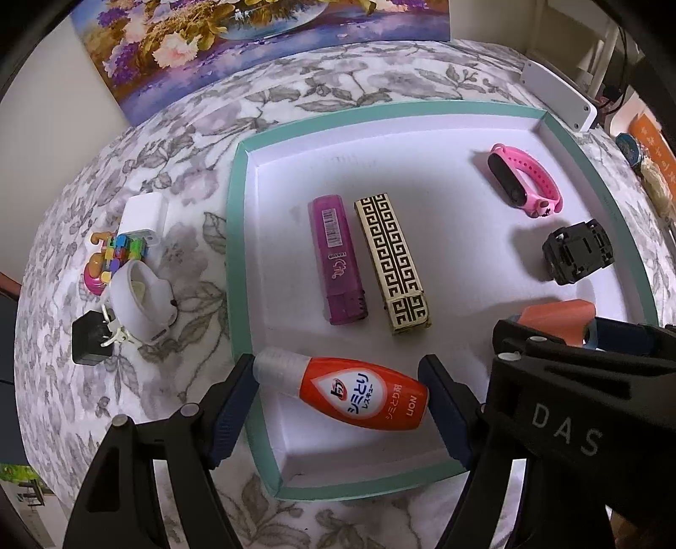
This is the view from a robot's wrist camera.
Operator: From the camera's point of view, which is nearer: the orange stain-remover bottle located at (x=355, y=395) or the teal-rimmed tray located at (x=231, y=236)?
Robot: The orange stain-remover bottle.
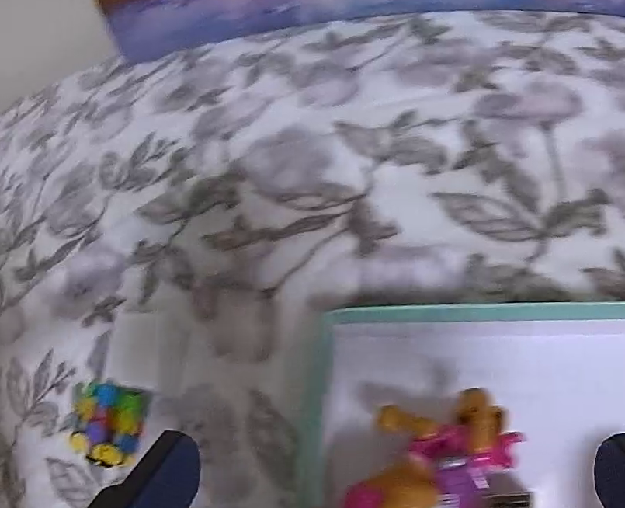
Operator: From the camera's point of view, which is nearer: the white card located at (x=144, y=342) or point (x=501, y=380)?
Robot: Point (x=501, y=380).
